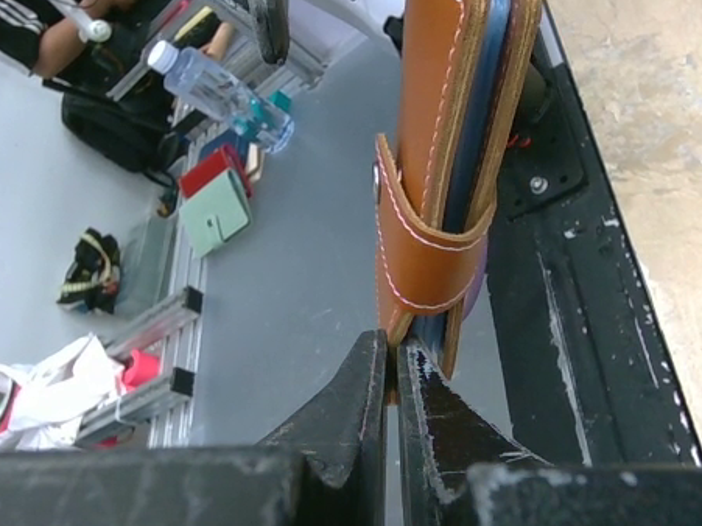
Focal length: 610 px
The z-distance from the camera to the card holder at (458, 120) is 108 mm.
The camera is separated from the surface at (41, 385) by 843 mm.
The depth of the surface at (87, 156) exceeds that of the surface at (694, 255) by 2506 mm.
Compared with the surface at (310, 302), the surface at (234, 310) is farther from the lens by 95 mm.
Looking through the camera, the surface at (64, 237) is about 2642 mm away.
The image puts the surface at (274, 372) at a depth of 618 mm.
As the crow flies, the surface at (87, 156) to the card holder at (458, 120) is 3053 mm.
